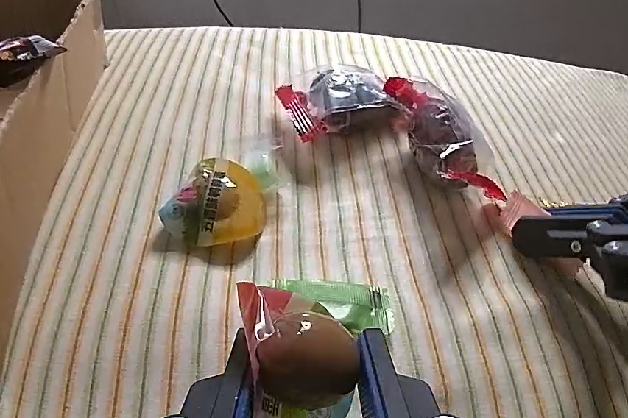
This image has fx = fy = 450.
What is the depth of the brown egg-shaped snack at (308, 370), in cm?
10.8
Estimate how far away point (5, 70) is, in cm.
15.0
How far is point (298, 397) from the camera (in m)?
0.10
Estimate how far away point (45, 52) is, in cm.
16.3
